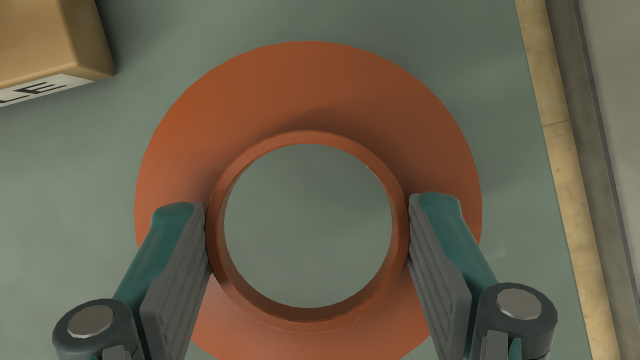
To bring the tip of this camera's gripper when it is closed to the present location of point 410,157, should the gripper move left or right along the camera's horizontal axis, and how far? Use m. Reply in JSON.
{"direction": "right", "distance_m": 0.031}

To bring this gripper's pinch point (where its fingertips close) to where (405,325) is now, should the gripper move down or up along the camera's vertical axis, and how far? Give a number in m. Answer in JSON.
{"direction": "down", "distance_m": 0.027}

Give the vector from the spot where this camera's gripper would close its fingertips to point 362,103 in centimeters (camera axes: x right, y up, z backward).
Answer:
(1.6, 4.4, -1.6)

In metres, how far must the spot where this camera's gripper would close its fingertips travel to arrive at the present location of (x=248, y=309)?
0.025

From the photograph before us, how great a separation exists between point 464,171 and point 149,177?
10.2cm

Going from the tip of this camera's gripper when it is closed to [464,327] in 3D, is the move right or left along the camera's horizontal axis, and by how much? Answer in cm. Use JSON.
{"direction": "right", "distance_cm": 3.4}

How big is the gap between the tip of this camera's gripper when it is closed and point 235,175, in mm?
30

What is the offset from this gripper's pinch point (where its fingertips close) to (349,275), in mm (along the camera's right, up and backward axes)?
(18, -28, -114)

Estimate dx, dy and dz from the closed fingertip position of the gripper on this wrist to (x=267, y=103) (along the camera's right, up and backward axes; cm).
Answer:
(-1.3, 4.4, -1.5)

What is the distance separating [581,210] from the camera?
1081mm

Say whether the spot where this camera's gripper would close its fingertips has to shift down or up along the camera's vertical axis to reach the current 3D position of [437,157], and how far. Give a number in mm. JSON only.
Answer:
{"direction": "up", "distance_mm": 28}

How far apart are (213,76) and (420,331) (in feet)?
0.356

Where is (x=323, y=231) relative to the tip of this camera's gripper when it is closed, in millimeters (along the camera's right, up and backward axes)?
(5, -5, -112)

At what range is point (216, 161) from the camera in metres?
0.148

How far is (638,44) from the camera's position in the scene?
806 mm

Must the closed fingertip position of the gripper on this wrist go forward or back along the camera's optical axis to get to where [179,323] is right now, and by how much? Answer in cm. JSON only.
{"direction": "back", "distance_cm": 2.0}

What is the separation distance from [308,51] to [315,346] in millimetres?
94

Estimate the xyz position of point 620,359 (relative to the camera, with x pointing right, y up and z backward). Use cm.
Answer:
(68.4, -40.9, -111.6)

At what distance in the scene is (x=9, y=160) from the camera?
0.792 ft

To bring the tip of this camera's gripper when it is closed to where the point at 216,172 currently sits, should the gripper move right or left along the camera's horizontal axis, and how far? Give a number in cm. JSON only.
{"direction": "left", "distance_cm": 2.8}
